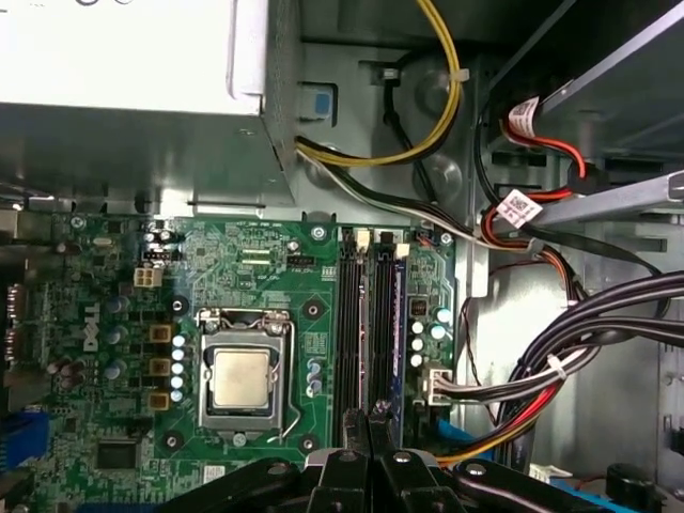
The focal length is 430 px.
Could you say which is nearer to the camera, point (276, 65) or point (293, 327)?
point (276, 65)

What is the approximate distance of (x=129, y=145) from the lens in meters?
0.127

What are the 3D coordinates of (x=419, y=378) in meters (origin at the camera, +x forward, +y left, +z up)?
(0.230, -0.043, -0.063)

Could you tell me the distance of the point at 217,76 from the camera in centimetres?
9.6

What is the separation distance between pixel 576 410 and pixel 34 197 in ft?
1.131

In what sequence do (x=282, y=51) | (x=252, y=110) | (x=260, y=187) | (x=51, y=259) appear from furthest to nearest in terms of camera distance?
(x=51, y=259) → (x=260, y=187) → (x=282, y=51) → (x=252, y=110)

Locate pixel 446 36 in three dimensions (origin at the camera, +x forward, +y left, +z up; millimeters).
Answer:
(172, -43, 92)

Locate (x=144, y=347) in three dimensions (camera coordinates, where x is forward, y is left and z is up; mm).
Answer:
(232, 108, -47)

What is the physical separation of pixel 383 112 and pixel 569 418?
8.76 inches

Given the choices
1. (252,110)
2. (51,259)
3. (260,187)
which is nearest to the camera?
(252,110)

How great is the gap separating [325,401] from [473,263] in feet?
0.383

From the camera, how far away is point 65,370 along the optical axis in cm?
22.7

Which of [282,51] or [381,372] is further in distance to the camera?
[381,372]

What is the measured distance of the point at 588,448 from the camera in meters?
0.265

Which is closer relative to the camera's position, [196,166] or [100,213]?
[196,166]

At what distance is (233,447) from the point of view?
234mm

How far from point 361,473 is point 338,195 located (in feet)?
0.581

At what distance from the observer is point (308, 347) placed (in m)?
0.238

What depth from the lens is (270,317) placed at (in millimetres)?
235

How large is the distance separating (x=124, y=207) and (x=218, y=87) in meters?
0.174

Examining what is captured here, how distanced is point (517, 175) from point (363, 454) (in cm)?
19.9

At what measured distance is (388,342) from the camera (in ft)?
0.767

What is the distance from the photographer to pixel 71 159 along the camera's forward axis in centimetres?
14.8
